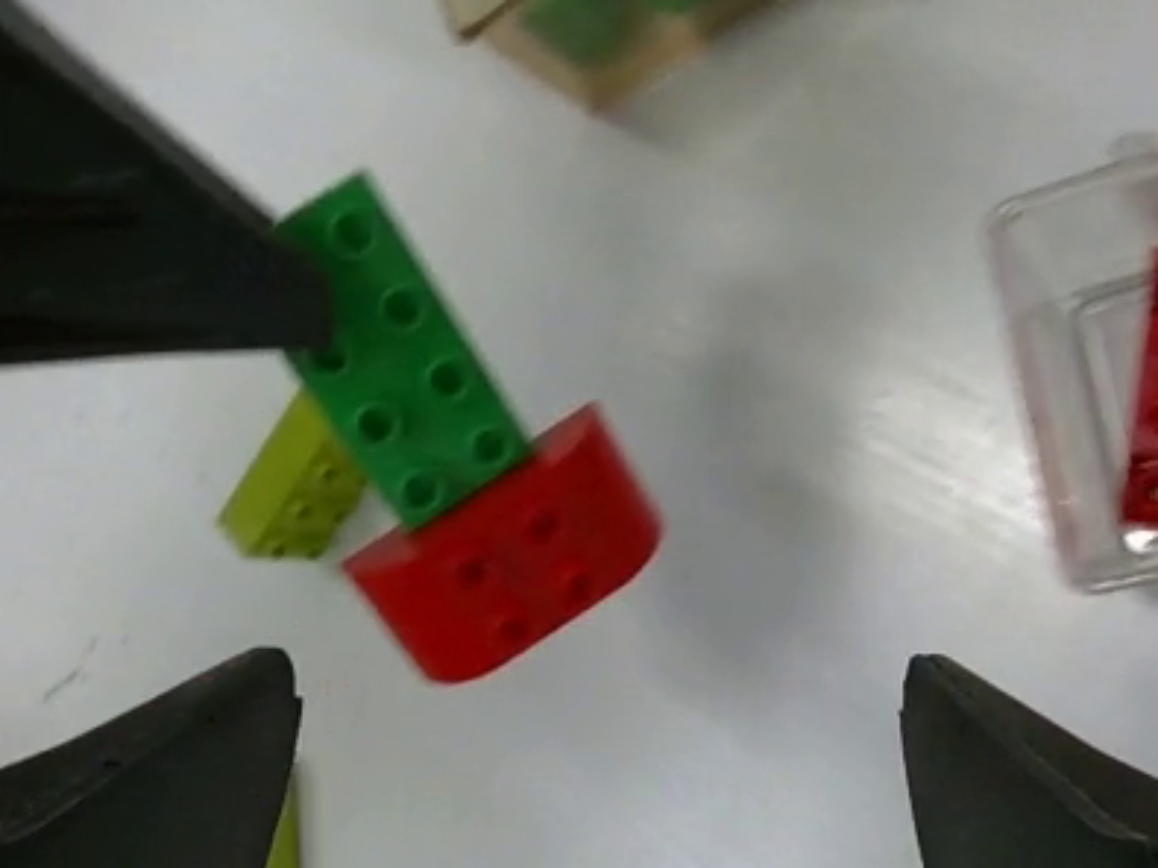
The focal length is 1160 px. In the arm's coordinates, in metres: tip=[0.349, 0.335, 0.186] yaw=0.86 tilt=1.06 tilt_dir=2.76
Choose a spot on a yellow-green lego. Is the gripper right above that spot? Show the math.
Yellow-green lego: pixel (303, 482)
Going straight down, the gripper lands at: (944, 664)
Error right in the image ≈ -0.190 m
Error up in the image ≈ 0.055 m
Image right, in the arm's axes = (cos(yaw), sin(yaw)) = (cos(0.86), sin(0.86)) = (0.652, 0.758)
Image up, in the arm's axes = (-sin(yaw), cos(yaw)) = (-0.758, 0.652)
Move = error right * image right + error up * image up = -0.190 * (0.652, 0.758) + 0.055 * (-0.758, 0.652) = (-0.166, -0.108) m
Goal = tip + move = (0.349, 0.335) + (-0.166, -0.108) = (0.183, 0.227) m
Distance to move = sqrt((-0.166)^2 + (-0.108)^2) = 0.198 m
Lined up (within 0.02 m)? 0.198 >= 0.02, so no
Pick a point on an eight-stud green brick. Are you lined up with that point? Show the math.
Eight-stud green brick: pixel (400, 385)
Going straight down, the gripper lands at: (944, 664)
Error right in the image ≈ -0.066 m
Error up in the image ≈ 0.054 m
Image right, in the arm's axes = (cos(yaw), sin(yaw)) = (cos(0.86), sin(0.86)) = (0.652, 0.758)
Image up, in the arm's axes = (-sin(yaw), cos(yaw)) = (-0.758, 0.652)
Move = error right * image right + error up * image up = -0.066 * (0.652, 0.758) + 0.054 * (-0.758, 0.652) = (-0.084, -0.015) m
Goal = tip + move = (0.349, 0.335) + (-0.084, -0.015) = (0.265, 0.320) m
Distance to move = sqrt((-0.084)^2 + (-0.015)^2) = 0.085 m
Lined up (within 0.02 m)? 0.085 >= 0.02, so no
